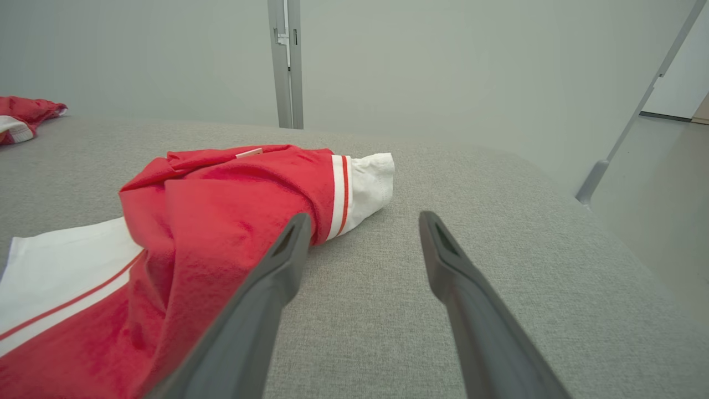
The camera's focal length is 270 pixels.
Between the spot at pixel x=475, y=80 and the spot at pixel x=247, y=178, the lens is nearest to the spot at pixel x=247, y=178.
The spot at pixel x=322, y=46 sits 0.708 metres from the camera.
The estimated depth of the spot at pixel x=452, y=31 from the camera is 0.672 metres.
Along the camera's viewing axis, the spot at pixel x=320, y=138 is 0.460 metres out.
